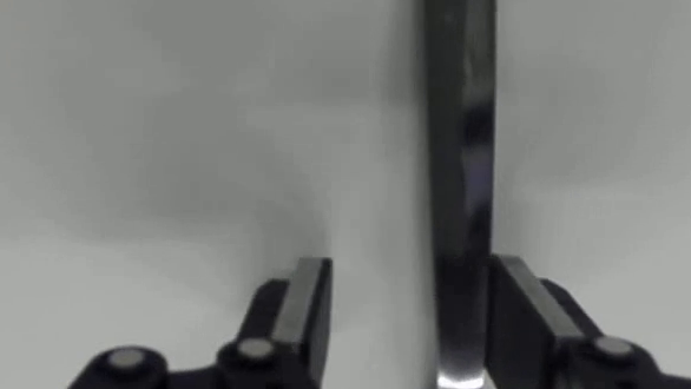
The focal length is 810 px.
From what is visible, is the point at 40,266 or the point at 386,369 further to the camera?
the point at 386,369

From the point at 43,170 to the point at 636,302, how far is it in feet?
0.42

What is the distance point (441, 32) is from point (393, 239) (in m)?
0.04

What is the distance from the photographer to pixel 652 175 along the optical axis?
0.591 ft

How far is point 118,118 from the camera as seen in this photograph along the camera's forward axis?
15.3cm

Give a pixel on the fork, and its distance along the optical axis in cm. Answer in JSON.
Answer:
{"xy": [459, 80], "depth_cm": 15.9}

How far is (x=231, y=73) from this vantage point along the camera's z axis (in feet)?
0.51

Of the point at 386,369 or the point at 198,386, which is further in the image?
the point at 386,369

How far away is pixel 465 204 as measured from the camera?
16.4cm

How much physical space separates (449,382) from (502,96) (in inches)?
2.41

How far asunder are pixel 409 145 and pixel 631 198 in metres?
0.05

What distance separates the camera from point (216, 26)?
0.15 meters

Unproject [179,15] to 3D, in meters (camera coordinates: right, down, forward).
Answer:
(-0.032, -0.034, 0.152)

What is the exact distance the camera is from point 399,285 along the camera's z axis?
0.566 ft

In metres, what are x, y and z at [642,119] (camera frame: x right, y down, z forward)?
(0.061, -0.015, 0.177)

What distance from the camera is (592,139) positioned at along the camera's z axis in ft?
0.58

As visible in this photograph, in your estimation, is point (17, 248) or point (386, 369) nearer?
point (17, 248)

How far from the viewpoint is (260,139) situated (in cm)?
16.0
